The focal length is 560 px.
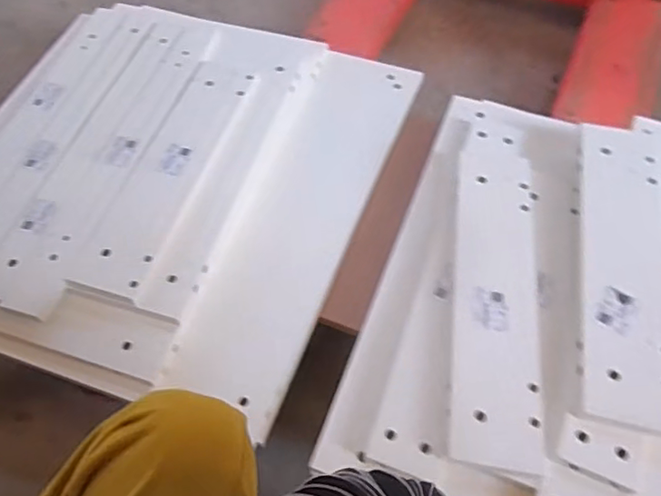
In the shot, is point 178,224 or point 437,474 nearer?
point 437,474

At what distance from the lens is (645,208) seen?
2.548 ft

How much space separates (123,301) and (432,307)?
39.4 centimetres

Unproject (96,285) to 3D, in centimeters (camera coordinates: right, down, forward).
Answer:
(-30.2, 4.9, 70.5)

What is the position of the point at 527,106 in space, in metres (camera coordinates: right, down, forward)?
(0.396, -0.284, 1.163)

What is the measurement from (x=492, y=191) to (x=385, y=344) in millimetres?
282

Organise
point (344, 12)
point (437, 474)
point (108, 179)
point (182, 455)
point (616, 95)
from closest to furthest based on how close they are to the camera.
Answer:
point (182, 455), point (437, 474), point (108, 179), point (616, 95), point (344, 12)

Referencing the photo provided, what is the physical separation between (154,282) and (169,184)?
0.155 meters

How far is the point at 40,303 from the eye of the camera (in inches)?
27.35

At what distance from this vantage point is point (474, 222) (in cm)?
78.8

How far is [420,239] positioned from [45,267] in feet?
1.658

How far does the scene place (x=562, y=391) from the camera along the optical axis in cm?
64.9

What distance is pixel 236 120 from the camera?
2.844 ft

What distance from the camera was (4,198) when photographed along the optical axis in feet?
2.488

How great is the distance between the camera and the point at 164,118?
2.824ft

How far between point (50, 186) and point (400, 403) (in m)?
0.565

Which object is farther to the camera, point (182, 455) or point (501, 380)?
point (501, 380)

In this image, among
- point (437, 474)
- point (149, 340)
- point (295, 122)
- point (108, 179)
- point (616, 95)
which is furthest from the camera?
point (616, 95)

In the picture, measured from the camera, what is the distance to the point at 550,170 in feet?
2.718

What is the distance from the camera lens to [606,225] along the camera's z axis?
0.768m

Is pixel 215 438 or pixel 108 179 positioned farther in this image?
pixel 108 179

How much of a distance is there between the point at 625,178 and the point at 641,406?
0.322 m

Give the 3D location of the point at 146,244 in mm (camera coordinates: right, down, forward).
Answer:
(-246, -4, 734)
